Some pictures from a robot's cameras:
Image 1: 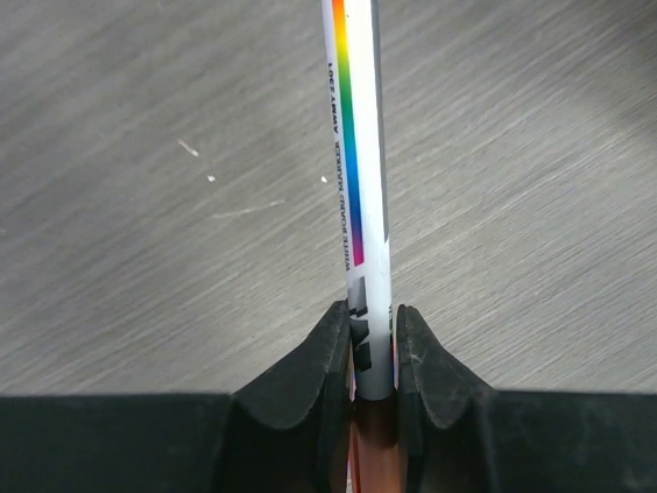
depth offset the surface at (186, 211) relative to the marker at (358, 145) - 16.1 centimetres.
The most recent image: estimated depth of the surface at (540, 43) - 24.3 centimetres.
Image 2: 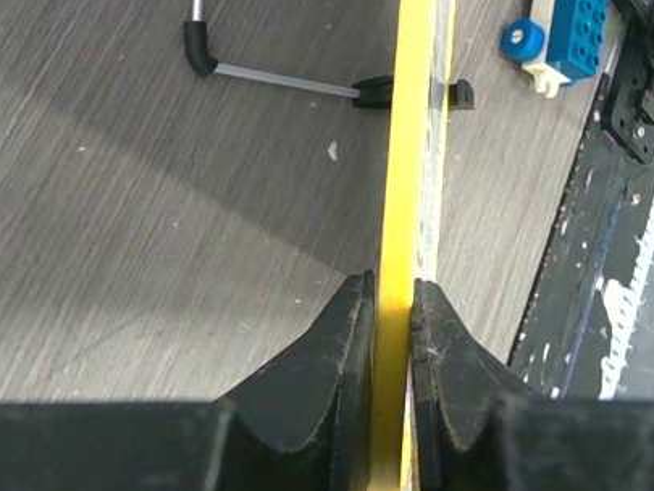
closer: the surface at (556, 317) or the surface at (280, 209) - The surface at (280, 209).
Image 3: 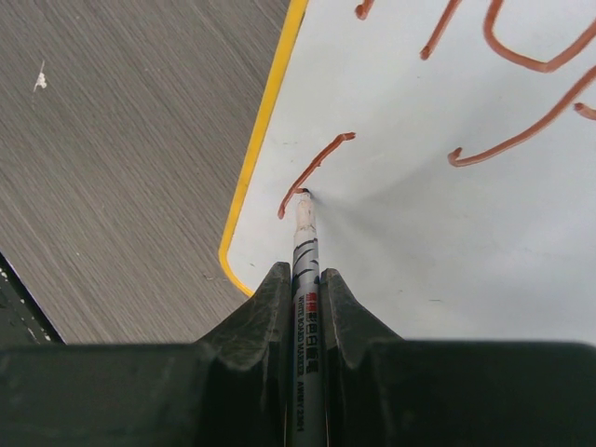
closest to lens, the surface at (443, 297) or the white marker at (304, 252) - The white marker at (304, 252).
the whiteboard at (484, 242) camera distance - 15.4 centimetres.
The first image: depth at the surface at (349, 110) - 10.1 centimetres.
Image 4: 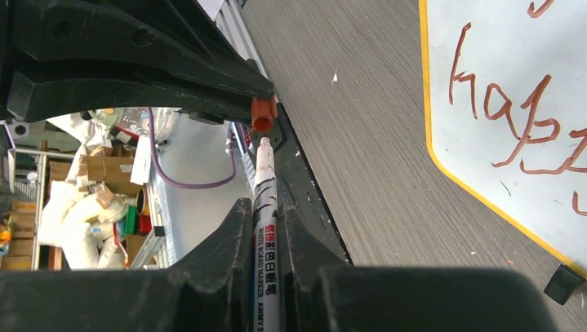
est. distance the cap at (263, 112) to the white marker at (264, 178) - 4.7 centimetres.
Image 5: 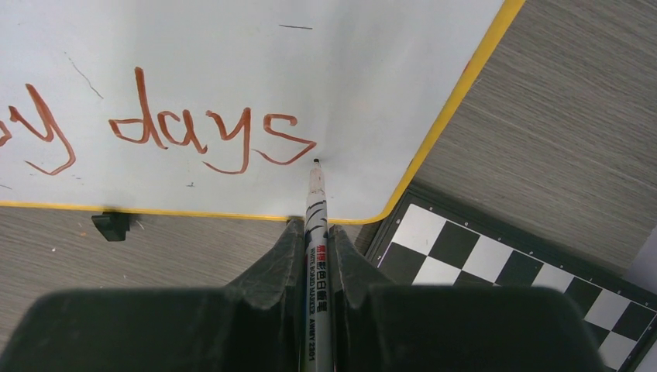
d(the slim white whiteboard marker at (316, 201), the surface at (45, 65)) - 12.3 centimetres.
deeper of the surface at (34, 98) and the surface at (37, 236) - The surface at (37, 236).
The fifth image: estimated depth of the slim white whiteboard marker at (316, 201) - 15.2 centimetres.
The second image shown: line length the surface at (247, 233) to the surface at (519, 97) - 22.8 centimetres.
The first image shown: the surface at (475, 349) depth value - 29.0 centimetres.
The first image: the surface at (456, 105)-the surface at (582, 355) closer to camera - The surface at (456, 105).
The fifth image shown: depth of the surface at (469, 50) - 12.1 centimetres.
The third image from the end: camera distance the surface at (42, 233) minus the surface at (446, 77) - 17.6 centimetres.
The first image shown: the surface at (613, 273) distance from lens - 27.8 centimetres.
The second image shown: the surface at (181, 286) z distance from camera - 33.5 centimetres.
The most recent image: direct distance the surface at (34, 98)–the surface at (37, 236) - 18.9 centimetres.
